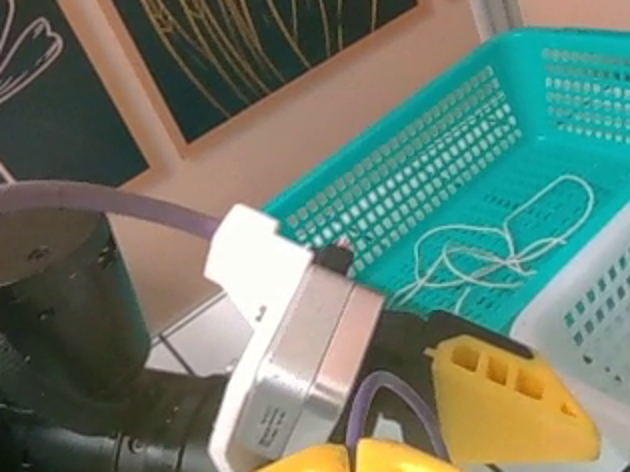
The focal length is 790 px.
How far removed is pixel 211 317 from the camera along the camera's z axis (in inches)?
28.74

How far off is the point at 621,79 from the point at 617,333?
0.929ft

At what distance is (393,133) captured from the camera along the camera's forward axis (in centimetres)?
68.0

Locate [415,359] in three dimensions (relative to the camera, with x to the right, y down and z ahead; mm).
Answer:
(34, 41, 269)

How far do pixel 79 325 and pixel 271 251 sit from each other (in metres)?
0.068

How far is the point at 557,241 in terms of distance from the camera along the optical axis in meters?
0.617

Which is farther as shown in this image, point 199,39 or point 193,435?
point 199,39

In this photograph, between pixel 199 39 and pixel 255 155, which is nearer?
pixel 199 39

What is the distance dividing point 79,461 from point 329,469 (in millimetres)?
215

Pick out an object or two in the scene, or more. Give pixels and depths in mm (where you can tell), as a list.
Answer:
- teal basket [399,169]: 689 mm
- pale cable [499,239]

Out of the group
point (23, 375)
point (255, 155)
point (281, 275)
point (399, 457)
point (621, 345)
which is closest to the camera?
point (399, 457)

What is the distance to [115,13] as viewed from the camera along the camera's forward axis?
2.341 ft

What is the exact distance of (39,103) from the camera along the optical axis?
0.705m

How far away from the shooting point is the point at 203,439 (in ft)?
0.857

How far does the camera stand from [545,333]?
1.390ft

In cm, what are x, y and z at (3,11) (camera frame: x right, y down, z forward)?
(-26.5, -19.1, 66.6)

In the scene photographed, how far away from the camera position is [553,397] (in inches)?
10.65

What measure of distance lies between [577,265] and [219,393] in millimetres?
251
